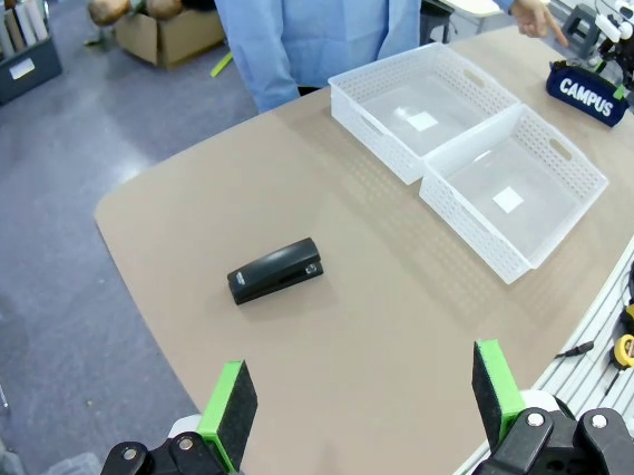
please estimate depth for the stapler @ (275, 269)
Close to 47.8 cm.

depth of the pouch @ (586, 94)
Around 76.2 cm.

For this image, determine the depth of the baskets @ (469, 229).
Estimated at 53.8 cm.

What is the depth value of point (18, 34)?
I'd estimate 177.3 cm.

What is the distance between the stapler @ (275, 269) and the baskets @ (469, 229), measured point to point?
Straight line: 27.3 cm.

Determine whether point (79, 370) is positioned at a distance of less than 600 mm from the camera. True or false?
false

